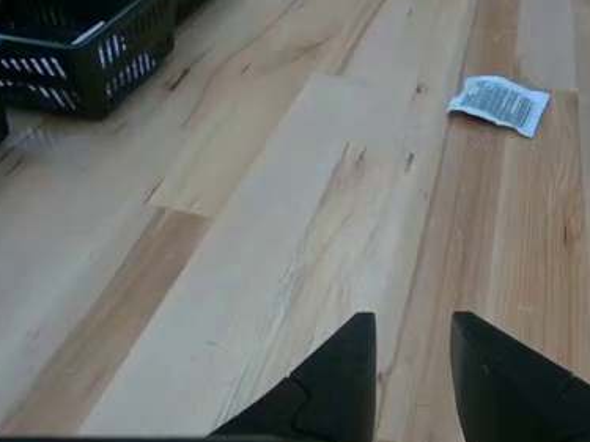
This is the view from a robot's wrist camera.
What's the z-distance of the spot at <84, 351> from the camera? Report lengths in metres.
0.21
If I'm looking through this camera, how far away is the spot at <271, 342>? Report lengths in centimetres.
20
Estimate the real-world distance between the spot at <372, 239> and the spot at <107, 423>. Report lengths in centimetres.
13
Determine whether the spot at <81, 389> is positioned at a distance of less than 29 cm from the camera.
Yes.
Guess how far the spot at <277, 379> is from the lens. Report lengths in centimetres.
19
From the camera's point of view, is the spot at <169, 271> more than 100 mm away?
Yes.
